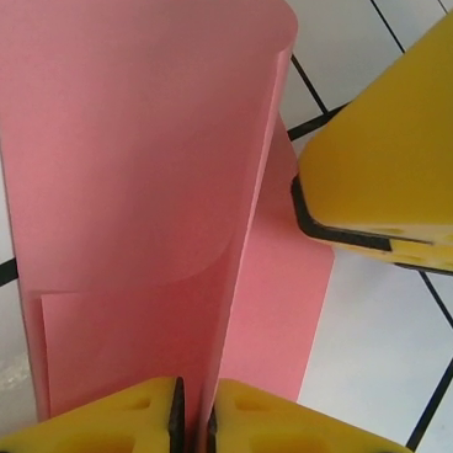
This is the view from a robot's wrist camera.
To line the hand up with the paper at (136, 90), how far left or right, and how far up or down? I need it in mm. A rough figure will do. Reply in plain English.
You'd go 16mm left and 46mm up.
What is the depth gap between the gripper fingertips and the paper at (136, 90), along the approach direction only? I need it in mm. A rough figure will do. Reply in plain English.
It's 66mm.
